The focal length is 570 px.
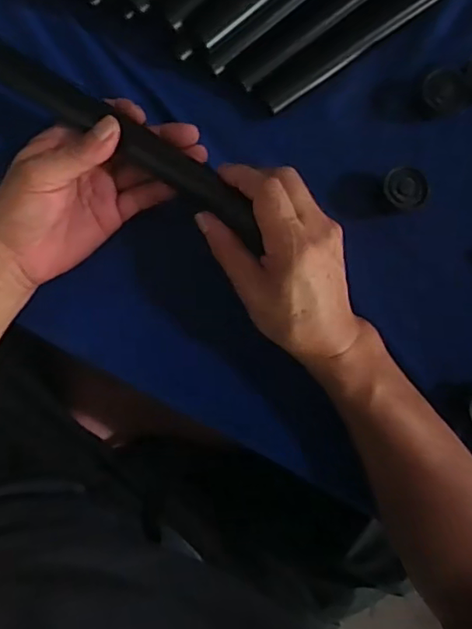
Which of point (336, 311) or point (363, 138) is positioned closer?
point (336, 311)

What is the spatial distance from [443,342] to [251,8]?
0.288m

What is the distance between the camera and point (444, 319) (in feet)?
1.436

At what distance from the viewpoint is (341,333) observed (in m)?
0.384

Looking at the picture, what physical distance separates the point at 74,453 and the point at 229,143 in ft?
0.998

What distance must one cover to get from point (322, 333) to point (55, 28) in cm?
30.5

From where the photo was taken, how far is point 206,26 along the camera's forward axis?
0.391 metres

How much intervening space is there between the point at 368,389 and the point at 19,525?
286 millimetres

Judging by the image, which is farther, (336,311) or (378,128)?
(378,128)

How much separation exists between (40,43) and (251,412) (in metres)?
0.326

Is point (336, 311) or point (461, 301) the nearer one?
point (336, 311)

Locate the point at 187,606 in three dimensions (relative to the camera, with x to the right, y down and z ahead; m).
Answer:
(-0.029, 0.173, 0.356)

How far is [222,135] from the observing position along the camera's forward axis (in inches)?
17.14

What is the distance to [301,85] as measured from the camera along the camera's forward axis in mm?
415

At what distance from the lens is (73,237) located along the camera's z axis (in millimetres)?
402

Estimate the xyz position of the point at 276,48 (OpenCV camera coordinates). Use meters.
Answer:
(0.030, -0.199, 0.408)

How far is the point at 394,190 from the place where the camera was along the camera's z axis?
16.14 inches

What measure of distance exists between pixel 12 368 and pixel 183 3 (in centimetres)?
34.1

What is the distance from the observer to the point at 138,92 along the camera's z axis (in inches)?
16.91

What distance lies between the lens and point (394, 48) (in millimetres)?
420

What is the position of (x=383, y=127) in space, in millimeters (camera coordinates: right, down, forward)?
(117, -149, 435)
